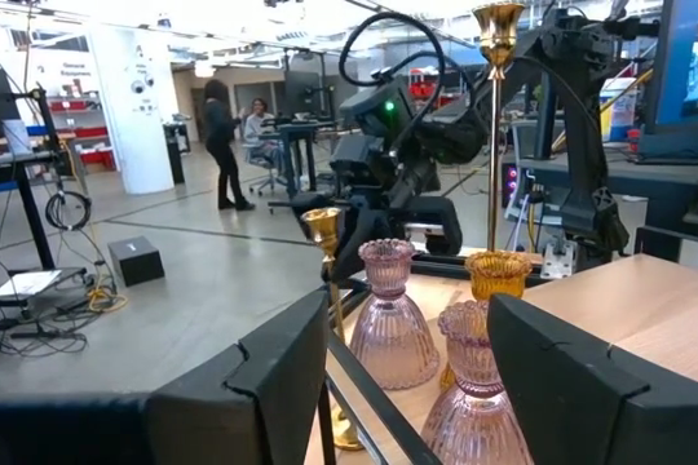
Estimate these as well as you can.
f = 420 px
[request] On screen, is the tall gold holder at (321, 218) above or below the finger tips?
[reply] In the image, the tall gold holder at (321, 218) is above the finger tips.
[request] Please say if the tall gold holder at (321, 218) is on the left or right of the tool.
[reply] Left, as far as I can tell.
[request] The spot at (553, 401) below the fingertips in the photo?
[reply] Yes.
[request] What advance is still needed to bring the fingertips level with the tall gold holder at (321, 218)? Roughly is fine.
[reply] Around 25 centimetres forward.
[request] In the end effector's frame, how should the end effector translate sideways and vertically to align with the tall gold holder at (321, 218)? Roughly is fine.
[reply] The gripper should go 6 centimetres left and 6 centimetres down.
